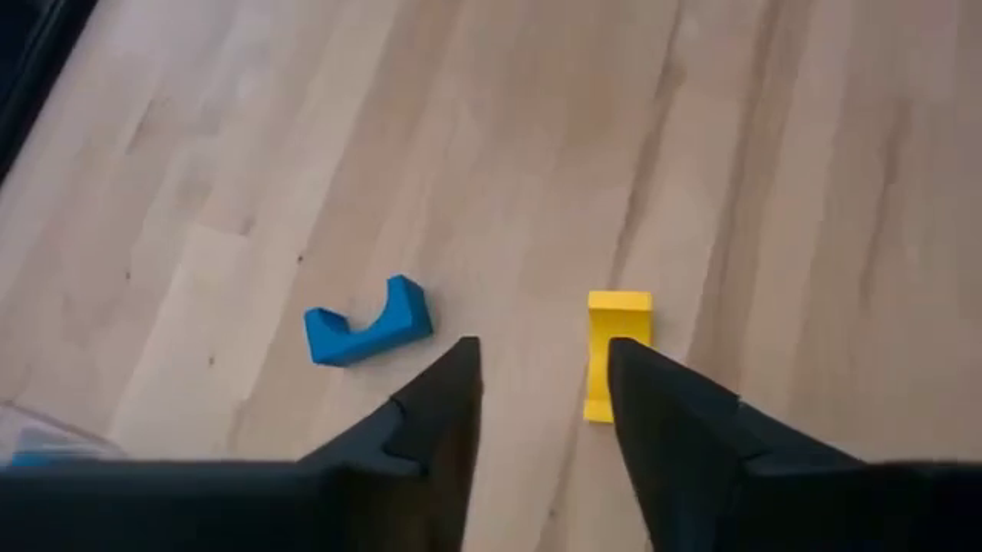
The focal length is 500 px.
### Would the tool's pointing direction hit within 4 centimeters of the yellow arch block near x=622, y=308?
No

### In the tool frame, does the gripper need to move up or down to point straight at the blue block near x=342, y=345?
The gripper should go down.

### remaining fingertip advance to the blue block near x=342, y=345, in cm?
13.8 centimeters in the pointing direction.

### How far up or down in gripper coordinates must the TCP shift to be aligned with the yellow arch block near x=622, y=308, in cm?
It's 3.7 centimeters down in the gripper's frame.

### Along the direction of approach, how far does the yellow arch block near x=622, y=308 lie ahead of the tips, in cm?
About 11.9 centimeters, forward only.

